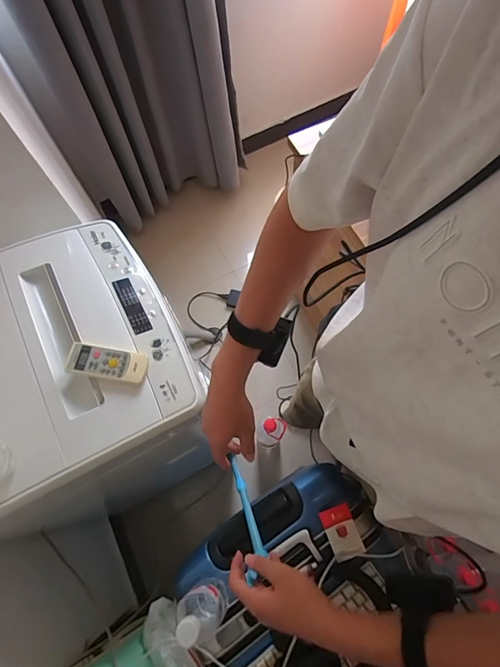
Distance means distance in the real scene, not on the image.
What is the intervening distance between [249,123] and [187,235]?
0.64m

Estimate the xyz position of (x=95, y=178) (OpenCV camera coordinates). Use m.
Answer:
(-0.705, -0.708, 1.713)

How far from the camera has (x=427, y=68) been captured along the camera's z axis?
9.51 inches

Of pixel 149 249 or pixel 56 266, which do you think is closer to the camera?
pixel 56 266

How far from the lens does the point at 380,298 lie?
0.32 meters

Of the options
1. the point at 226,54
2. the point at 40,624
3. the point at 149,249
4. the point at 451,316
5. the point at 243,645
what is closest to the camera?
the point at 451,316

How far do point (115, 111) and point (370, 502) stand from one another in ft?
5.41

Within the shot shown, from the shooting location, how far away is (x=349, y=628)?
15.30 inches

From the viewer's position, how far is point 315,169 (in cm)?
37.3

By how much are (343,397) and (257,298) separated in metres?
0.17

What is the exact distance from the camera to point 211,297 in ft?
5.62

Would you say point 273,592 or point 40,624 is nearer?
point 273,592

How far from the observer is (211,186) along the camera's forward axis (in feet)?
6.26

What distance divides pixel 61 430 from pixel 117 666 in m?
0.50

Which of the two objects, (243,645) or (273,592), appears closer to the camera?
(273,592)

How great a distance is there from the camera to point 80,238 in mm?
793

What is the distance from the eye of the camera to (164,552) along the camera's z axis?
1269 mm

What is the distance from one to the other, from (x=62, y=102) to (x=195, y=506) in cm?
156.5

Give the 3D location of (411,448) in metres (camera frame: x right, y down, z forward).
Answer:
(0.160, 0.114, 0.373)

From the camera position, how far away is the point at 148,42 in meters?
1.34

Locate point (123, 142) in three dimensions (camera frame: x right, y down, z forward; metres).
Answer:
(-0.552, -0.836, 1.641)

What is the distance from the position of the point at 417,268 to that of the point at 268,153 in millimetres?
2025

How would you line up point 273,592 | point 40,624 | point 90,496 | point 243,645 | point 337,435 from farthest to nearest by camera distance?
1. point 40,624
2. point 90,496
3. point 243,645
4. point 337,435
5. point 273,592
